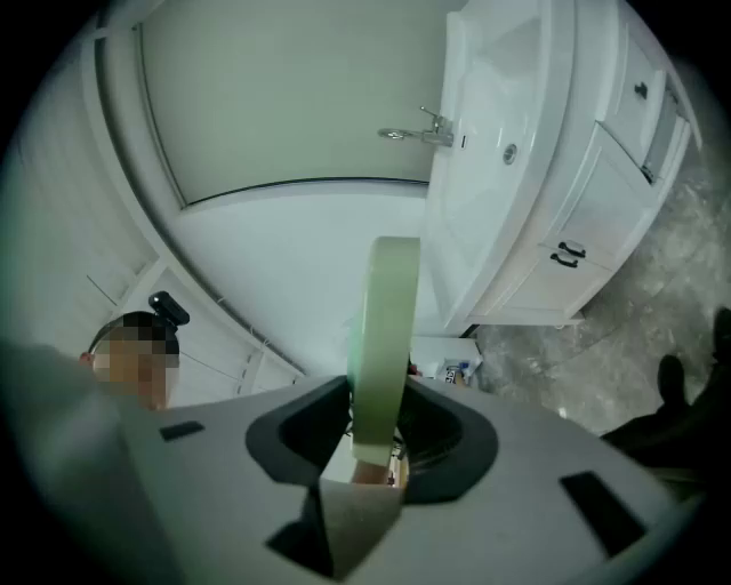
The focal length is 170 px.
Taking depth into account, what's the distance between the spot at (409,229) and the spot at (248,190) in inches? No need to be exact. -> 39 in.
Say the depth of the sink. (in inches) No need to be exact. -> 18 in.
What is the depth value of the spot at (434,395) in inches? No need to be exact. -> 3 in.
